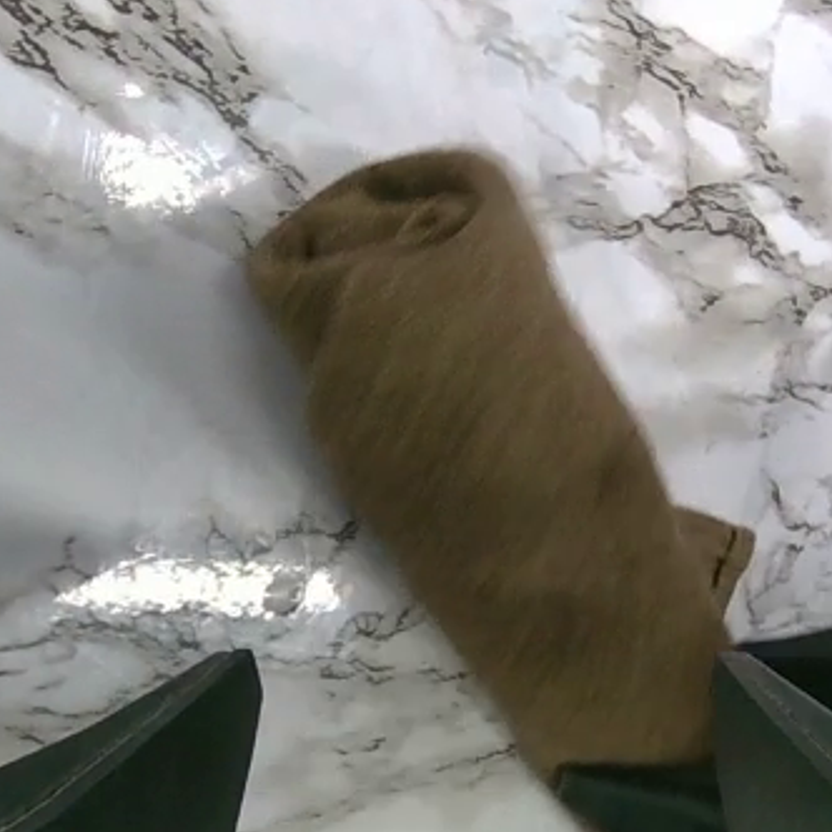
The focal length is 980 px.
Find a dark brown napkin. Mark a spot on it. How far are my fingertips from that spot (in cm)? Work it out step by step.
Where the fingertips would meet: at (480, 677), depth ≈ 14.9 cm
Dark brown napkin: at (474, 429), depth ≈ 17.2 cm
Ahead = object depth - fingertip depth = 17.2 - 14.9 = 2.3 cm
Right of the fingertips ≈ -0.2 cm
Down from the fingertips ≈ -4.0 cm
Straight-line distance = sqrt(ahead^2 + right^2 + down^2) = sqrt(2.3^2 + (-0.2)^2 + (-4.0)^2) = 4.6 cm
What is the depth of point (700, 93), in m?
0.217
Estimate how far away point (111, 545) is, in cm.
16.9
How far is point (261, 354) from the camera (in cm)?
17.5
